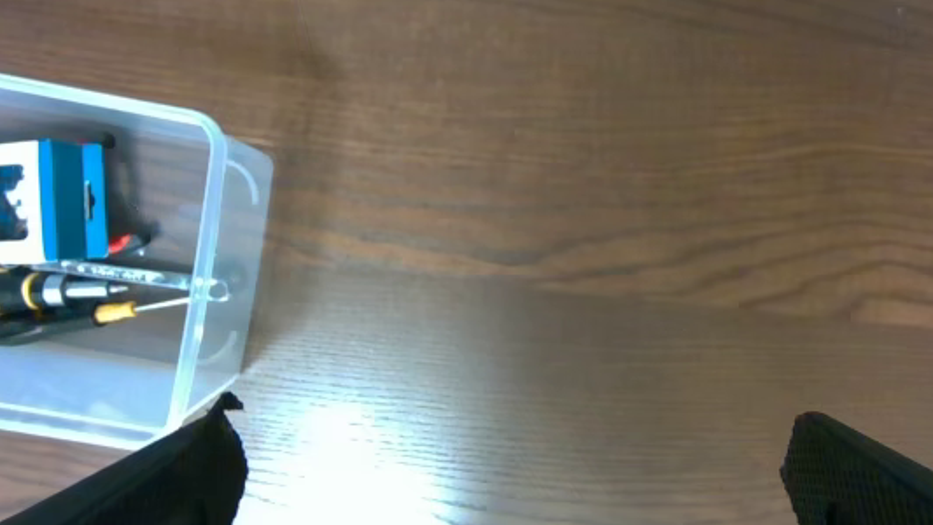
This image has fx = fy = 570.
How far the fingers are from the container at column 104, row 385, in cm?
42.3 cm
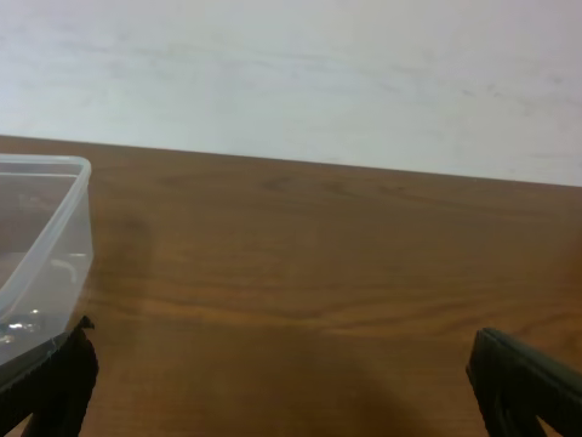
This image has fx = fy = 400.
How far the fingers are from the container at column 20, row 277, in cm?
18.8 cm
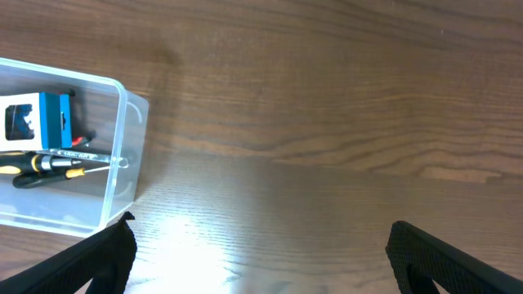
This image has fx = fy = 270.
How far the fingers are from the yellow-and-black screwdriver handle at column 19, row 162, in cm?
43.2 cm
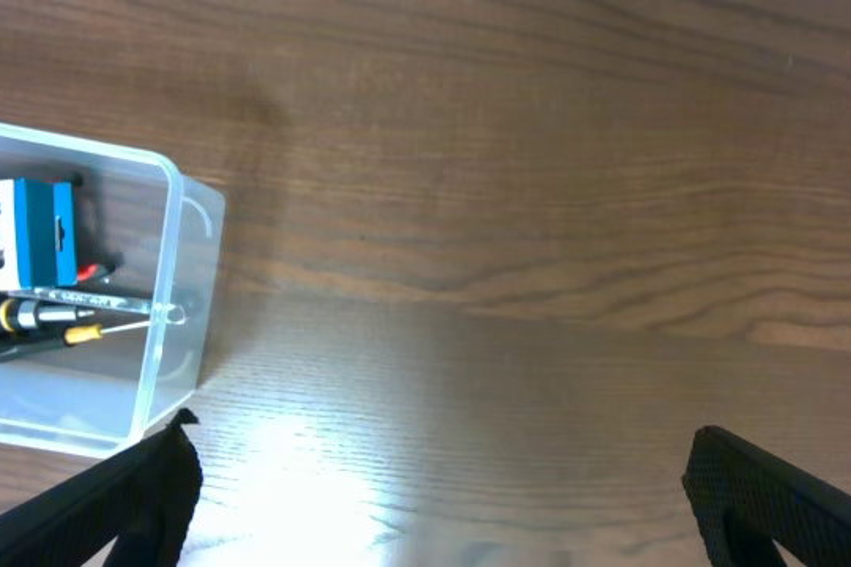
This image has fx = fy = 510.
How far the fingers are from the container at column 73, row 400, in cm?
42.3 cm
